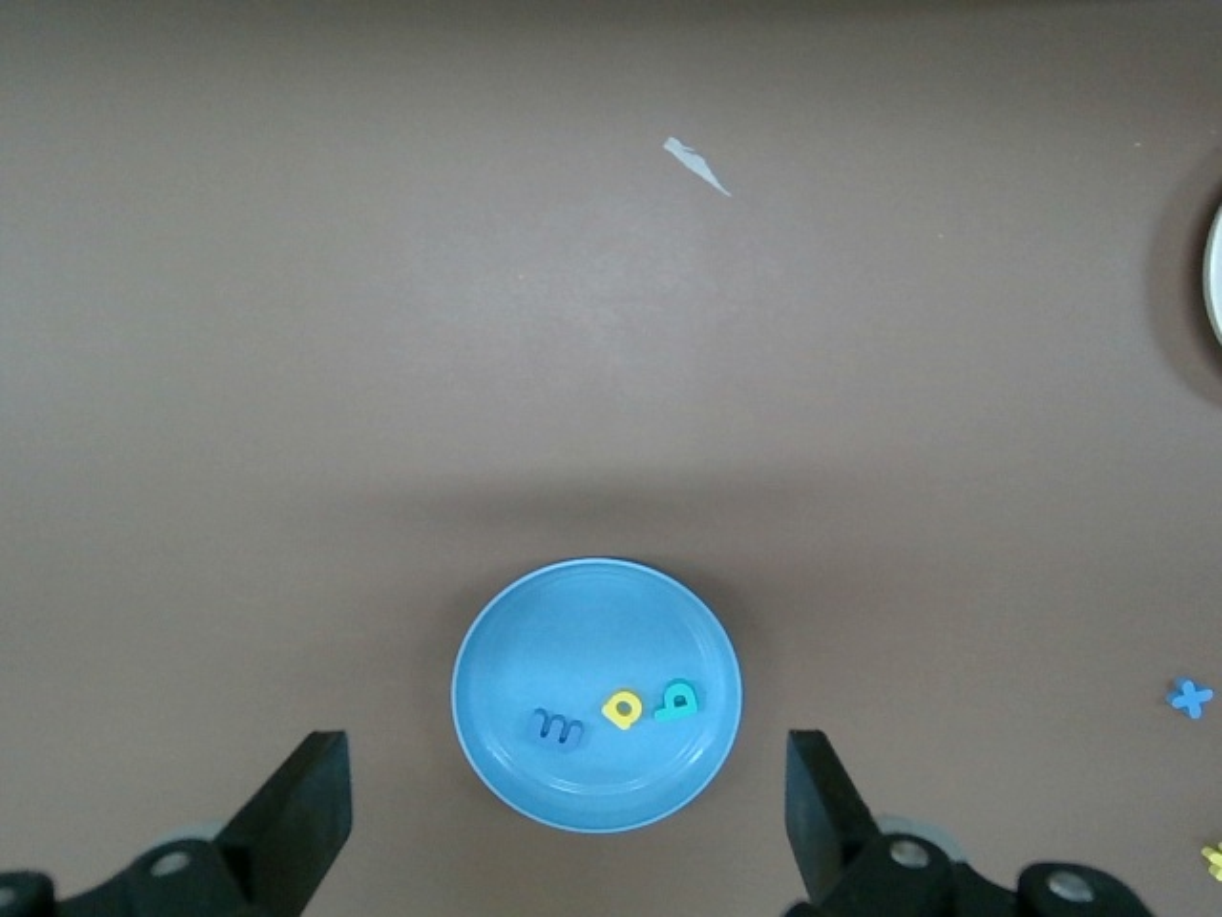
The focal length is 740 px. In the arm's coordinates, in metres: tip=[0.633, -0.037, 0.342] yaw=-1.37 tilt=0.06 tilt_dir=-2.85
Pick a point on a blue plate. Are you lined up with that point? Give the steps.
Blue plate: pixel (596, 696)
Going straight down, the gripper lands at: (599, 480)
Gap right in the picture ≈ -0.005 m
Gap up in the picture ≈ -0.153 m
Picture right, in the arm's axes = (cos(yaw), sin(yaw)) = (cos(-1.37), sin(-1.37)) = (0.199, -0.980)
Picture up, in the arm's axes = (-sin(yaw), cos(yaw)) = (0.980, 0.199)
Move = gap right × picture right + gap up × picture up = -0.005 × (0.199, -0.980) + (-0.153) × (0.980, 0.199) = (-0.151, -0.026) m
Target = tip + move = (0.633, -0.037) + (-0.151, -0.026) = (0.482, -0.063) m
Length of the move = √((-0.151)² + (-0.026)²) = 0.153 m
Lined up (within 0.02 m)? 0.153 ≥ 0.02, so no
